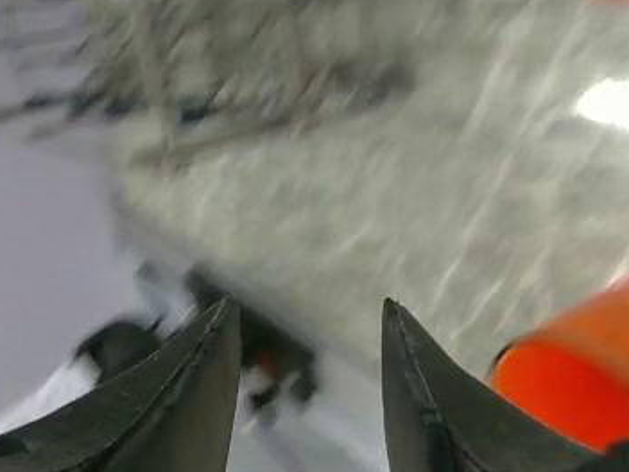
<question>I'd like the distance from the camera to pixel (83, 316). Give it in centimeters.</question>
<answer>About 89.0cm</answer>
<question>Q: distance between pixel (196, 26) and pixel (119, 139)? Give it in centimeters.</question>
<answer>About 25.6cm</answer>
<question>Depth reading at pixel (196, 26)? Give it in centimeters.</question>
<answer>About 57.4cm</answer>
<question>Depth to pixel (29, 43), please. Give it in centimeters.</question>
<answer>About 74.5cm</answer>
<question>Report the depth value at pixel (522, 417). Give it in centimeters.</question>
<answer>About 8.7cm</answer>
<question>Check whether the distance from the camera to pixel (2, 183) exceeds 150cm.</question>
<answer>No</answer>
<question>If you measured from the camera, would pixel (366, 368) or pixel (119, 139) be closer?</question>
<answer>Pixel (366, 368)</answer>
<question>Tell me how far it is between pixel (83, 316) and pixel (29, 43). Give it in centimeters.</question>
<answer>About 33.7cm</answer>
